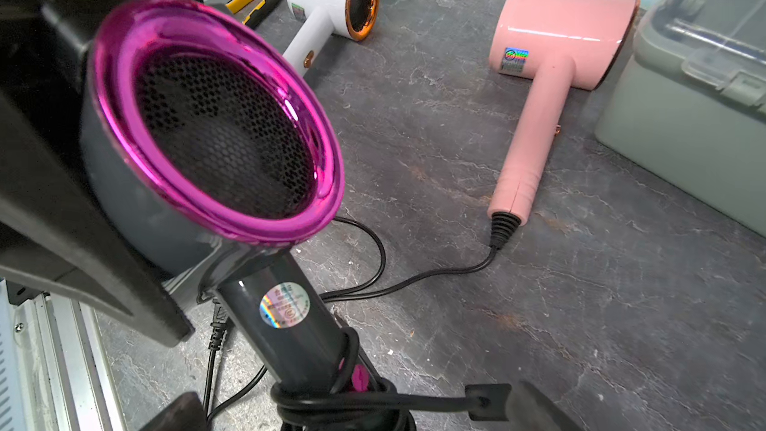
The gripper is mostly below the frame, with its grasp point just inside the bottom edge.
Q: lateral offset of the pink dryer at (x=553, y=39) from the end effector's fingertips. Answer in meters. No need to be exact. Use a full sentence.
To be in line with the pink dryer at (x=553, y=39), the fingertips should slide 0.19 meters right.
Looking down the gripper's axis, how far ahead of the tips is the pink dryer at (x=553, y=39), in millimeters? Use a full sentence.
The forward offset of the pink dryer at (x=553, y=39) from the gripper's fingertips along the approach axis is 285 millimeters.
